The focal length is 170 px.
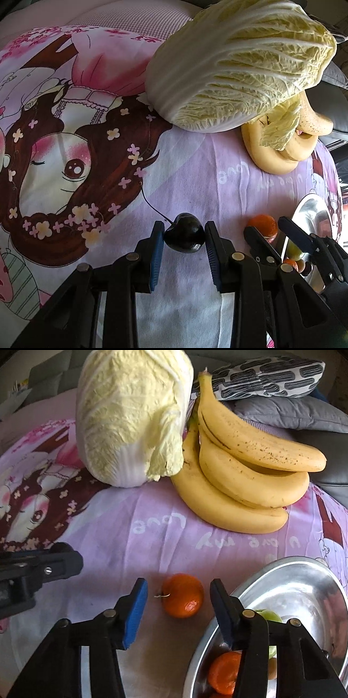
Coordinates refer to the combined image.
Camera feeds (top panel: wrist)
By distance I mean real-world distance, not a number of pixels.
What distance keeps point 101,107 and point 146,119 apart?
0.053m

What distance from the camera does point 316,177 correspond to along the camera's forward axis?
284 mm

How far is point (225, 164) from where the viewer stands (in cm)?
18.2

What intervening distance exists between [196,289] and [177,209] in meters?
0.084

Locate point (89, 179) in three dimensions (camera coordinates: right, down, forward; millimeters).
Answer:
(-75, 4, 132)

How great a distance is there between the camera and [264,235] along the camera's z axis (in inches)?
5.87

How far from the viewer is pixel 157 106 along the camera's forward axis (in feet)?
0.484

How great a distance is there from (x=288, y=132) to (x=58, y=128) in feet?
0.691

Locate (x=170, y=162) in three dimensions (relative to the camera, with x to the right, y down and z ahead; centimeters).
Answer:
(-0.4, -1.1, 16.1)

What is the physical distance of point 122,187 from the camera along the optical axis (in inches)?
5.50

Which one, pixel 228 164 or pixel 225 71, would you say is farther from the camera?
pixel 228 164

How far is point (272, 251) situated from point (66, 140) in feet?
0.701

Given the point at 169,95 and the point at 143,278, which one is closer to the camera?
the point at 143,278

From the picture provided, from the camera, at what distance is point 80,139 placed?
137 mm

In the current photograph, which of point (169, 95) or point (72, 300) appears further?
point (169, 95)

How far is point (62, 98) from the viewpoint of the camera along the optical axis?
13.4 cm

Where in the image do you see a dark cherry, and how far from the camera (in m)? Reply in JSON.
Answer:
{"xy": [184, 237], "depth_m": 0.105}

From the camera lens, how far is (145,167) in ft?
0.498
